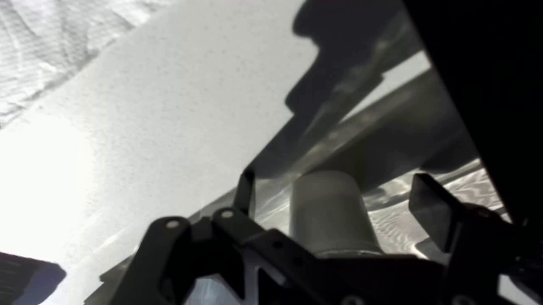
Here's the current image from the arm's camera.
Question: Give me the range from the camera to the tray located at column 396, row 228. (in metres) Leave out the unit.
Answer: 0.204

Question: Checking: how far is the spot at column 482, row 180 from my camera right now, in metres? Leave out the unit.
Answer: 0.165

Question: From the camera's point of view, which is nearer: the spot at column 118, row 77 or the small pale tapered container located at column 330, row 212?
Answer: spot at column 118, row 77

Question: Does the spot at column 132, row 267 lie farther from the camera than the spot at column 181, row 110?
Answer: no

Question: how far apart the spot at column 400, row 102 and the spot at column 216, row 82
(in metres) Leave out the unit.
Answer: 0.072

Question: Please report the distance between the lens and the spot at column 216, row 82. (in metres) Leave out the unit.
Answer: 0.114

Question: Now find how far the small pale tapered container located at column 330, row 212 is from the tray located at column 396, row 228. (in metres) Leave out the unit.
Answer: 0.091

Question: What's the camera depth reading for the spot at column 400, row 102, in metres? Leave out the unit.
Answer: 0.123

